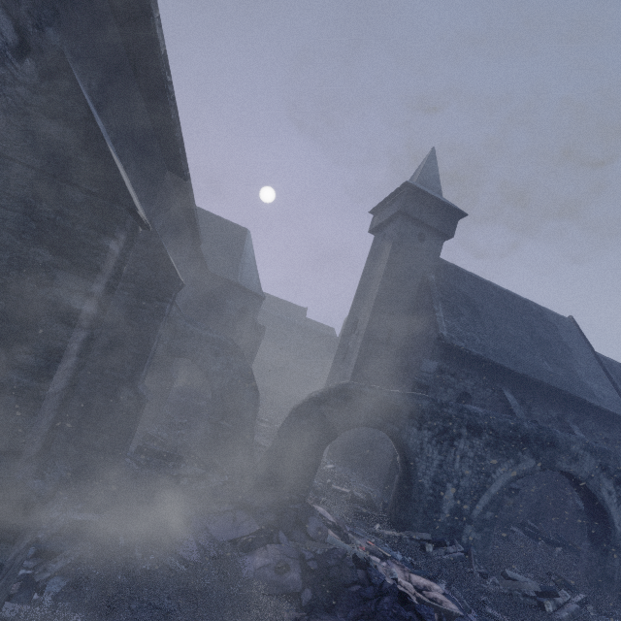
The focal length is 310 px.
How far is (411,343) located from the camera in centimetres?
1628

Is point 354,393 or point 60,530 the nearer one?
point 60,530

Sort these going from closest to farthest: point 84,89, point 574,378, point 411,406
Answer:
1. point 84,89
2. point 411,406
3. point 574,378

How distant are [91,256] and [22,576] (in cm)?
460

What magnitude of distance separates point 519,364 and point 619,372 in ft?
41.3

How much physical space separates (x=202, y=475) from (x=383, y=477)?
30.7 feet

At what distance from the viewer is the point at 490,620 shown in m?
6.72

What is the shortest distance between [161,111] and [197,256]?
1130cm

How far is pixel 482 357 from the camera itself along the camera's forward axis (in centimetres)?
1438

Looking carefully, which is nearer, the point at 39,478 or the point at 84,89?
the point at 39,478

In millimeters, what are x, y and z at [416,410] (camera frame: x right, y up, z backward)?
(3334, -3151, -9742)

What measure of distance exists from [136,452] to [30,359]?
23.7 ft

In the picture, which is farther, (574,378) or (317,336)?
(317,336)

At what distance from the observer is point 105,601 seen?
4.05m

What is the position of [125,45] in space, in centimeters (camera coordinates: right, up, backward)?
(-238, 342, -400)

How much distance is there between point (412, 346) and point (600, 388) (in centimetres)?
1178

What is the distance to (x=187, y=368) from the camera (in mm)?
19000

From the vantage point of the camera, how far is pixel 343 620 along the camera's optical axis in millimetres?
5117

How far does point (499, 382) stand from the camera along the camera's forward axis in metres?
15.3

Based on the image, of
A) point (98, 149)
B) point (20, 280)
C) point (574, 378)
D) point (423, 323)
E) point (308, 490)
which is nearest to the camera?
point (20, 280)

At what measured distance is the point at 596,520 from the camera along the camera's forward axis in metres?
11.0

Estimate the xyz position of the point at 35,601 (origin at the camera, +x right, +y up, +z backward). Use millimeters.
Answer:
(-3511, -3709, -3963)

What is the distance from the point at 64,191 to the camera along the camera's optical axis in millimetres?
3025
